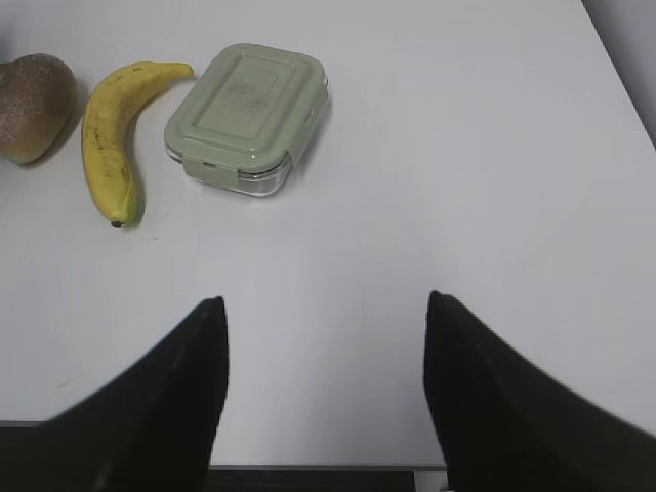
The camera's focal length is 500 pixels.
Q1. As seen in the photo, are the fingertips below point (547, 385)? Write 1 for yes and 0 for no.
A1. 0

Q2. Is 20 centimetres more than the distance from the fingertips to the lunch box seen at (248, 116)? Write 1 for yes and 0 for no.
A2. 0

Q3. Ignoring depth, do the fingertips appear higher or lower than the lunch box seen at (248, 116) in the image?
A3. lower

